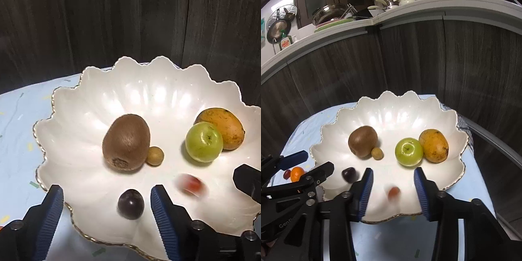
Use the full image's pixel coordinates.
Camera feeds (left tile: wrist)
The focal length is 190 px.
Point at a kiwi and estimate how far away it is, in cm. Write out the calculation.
Location: (126, 142)
Opposite edges: (121, 172), (131, 114)
Size in the image = √((131 − 121)² + (172 − 114)²) = 59 px
Physical size ≈ 6.6 cm
Depth = focal length × physical size / size in the image = 190 × 6.6 / 59 = 21.3 cm
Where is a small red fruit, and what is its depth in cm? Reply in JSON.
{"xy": [191, 184], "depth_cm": 19.2}
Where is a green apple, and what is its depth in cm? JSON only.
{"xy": [204, 142], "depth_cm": 19.5}
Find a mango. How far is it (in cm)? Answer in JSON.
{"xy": [223, 125], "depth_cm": 21.0}
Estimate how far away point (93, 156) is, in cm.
24.0
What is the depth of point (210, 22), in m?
0.302
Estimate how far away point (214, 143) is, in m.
0.193
